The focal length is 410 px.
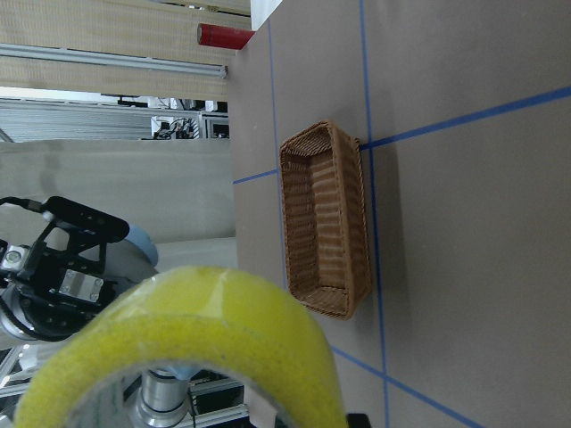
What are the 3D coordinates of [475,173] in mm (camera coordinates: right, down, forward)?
(234, -48, 508)

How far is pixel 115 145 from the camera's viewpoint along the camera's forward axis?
1.810 meters

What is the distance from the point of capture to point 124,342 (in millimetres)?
102

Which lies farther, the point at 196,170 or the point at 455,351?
the point at 196,170

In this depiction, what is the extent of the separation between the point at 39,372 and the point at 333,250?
2.355 ft

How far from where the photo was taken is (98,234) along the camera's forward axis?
1.377ft

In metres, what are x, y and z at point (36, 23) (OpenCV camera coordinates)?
(-0.918, -0.696, 1.506)

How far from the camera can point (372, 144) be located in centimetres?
69.2

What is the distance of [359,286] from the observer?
2.221 feet

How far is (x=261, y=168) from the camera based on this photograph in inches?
45.87

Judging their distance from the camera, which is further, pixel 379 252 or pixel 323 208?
pixel 323 208

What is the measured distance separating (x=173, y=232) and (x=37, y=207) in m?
1.533

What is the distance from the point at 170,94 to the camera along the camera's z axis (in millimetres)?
1850

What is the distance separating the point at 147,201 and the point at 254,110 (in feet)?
2.888

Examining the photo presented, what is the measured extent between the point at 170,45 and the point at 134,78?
0.715 feet

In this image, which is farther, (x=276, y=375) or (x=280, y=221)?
(x=280, y=221)

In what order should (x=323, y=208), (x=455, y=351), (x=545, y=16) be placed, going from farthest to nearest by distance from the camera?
(x=323, y=208) → (x=455, y=351) → (x=545, y=16)

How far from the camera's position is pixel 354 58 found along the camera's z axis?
72.8 cm

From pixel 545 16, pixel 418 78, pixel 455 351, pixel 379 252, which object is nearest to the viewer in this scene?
pixel 545 16

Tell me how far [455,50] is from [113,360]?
21.82 inches

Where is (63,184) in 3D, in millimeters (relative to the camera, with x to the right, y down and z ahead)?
(-934, -120, 1731)

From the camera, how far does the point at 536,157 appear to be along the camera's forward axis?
43.7cm

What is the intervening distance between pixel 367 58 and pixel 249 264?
30.77 inches
